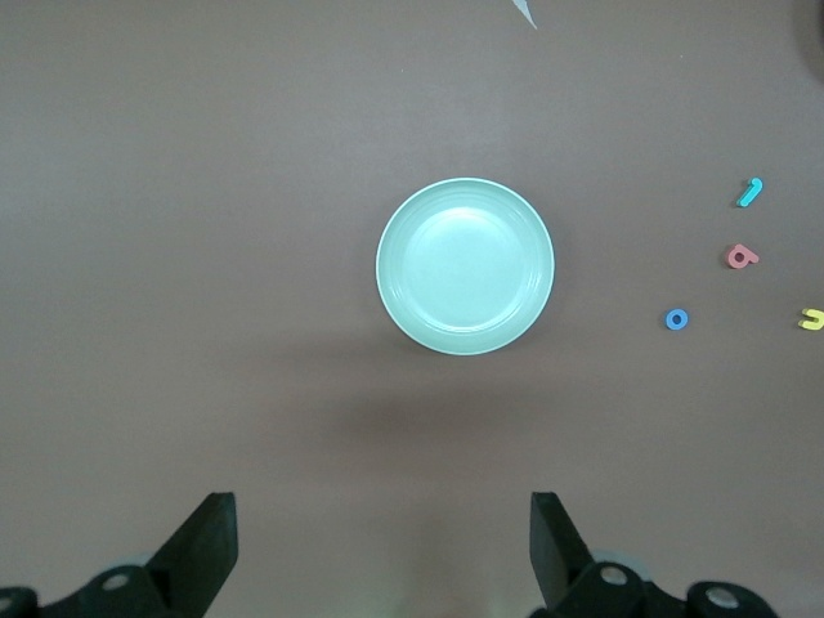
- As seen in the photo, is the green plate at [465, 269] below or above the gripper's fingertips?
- In the photo, the green plate at [465, 269] is above the gripper's fingertips.
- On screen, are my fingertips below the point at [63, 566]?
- No.
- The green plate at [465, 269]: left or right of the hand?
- Going by the photo, right.
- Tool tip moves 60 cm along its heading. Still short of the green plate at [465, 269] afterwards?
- no
